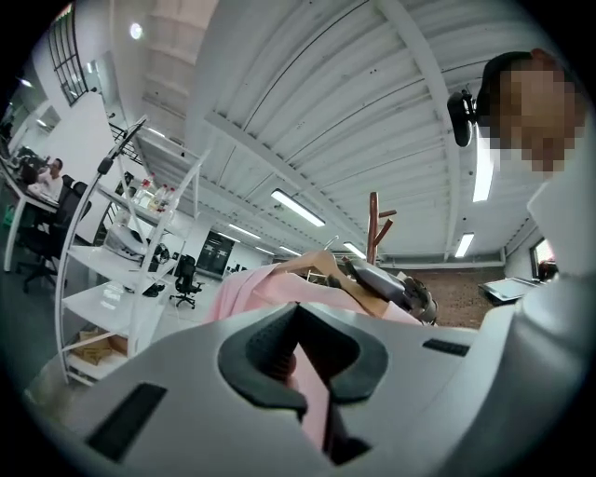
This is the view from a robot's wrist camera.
Prompt: How far is the surface at <379, 261> from where the picture was taken? Tell me briefly.
Response: Roughly 4.23 m.

Prompt: What's the length of the vector from the surface at <231, 221> to the brown coat rack seen at <374, 227>? Tell me briefly.
Response: My estimate is 4.92 m.

Prompt: distance the surface at <403, 252> and the surface at <379, 261>
Tell me briefly.
Response: My estimate is 0.82 m.

Prompt: The surface at <273, 106> is how far from the camera? Tell me briefly.
Response: I'd say 1.17 m.

Prompt: camera to the brown coat rack seen at <374, 227> distance pls
Tell me briefly.
Response: The depth is 0.43 m.

Prompt: is the surface at <403, 252> further away than 2 m from cam
(yes/no)
Response: yes

Prompt: does the surface at <207, 243> sit further than 8.6 m away from the lens
(yes/no)
Response: no

